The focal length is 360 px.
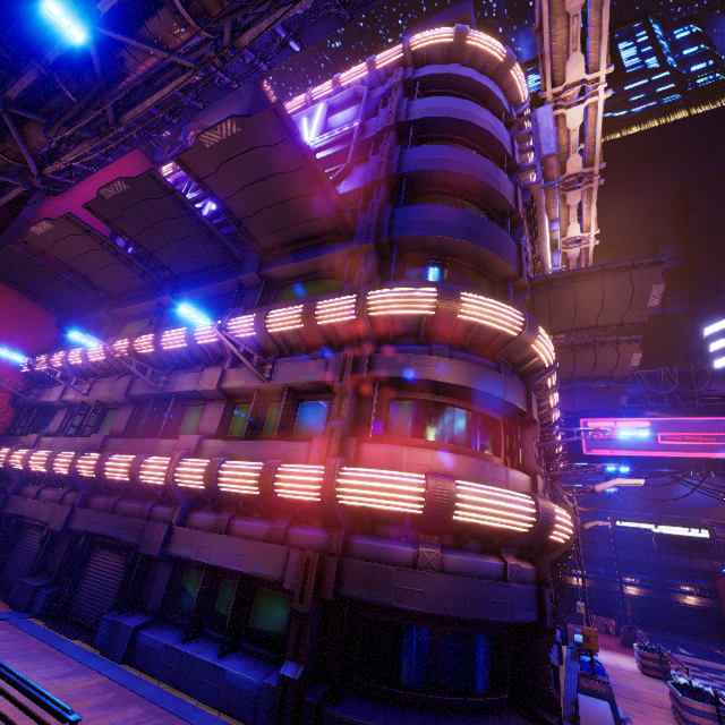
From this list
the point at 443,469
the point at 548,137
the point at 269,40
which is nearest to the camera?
the point at 443,469

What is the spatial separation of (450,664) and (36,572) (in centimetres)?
1376

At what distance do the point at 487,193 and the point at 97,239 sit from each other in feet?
49.9

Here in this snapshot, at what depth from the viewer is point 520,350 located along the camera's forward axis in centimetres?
984

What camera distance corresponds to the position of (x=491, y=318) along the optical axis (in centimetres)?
916

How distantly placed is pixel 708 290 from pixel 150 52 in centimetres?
6907

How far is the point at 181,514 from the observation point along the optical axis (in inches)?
392

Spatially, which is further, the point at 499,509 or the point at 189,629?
the point at 189,629

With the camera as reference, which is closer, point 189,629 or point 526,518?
point 526,518

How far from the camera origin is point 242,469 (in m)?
8.88

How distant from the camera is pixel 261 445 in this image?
31.8 ft

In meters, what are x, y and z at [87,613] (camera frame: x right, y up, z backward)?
(-7.96, -7.27, -10.51)

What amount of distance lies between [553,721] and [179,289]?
58.6 feet

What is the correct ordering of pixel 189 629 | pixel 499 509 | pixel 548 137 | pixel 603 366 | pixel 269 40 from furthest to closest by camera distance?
pixel 603 366 > pixel 548 137 > pixel 269 40 > pixel 189 629 > pixel 499 509

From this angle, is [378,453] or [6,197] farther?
[6,197]

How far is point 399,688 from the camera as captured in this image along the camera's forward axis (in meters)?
6.75

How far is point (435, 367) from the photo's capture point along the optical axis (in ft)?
29.2

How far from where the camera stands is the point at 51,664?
26.0ft

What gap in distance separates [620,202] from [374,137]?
81.1 meters

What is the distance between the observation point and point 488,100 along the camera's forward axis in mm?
15344

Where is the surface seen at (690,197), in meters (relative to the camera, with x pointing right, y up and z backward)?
(61.41, 30.86, -67.88)

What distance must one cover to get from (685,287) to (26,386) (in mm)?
99144

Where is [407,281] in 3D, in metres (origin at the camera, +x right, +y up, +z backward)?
(1.25, 2.27, -10.16)
